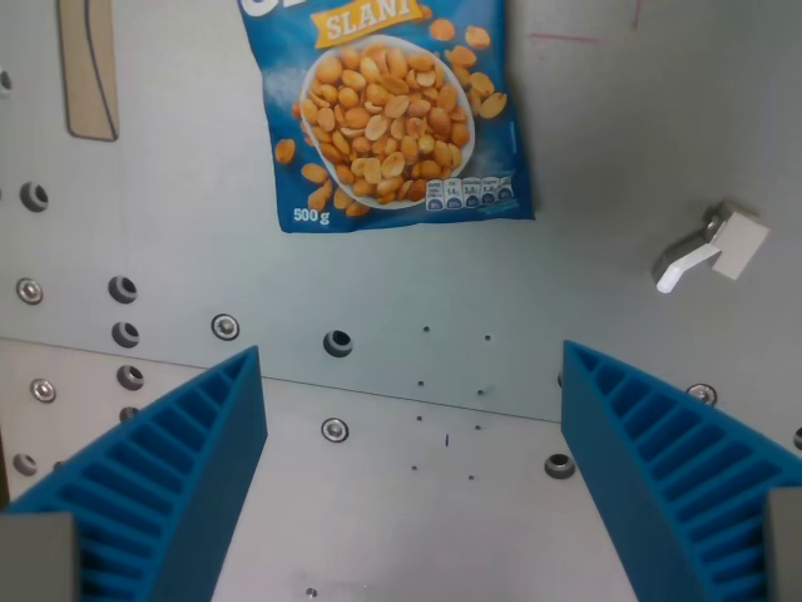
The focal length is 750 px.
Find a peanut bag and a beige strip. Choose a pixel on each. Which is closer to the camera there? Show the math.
Peanut bag: pixel (389, 107), depth ≈ 44.0 cm
Beige strip: pixel (88, 68), depth ≈ 50.6 cm
Compare the depths: 44.0 < 50.6
Answer: peanut bag
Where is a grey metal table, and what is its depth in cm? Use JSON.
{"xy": [589, 138], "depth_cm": 46.7}
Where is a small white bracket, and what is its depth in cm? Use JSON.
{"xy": [712, 246], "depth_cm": 45.8}
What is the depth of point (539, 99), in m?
0.461
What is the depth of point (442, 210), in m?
0.470
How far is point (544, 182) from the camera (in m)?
0.484
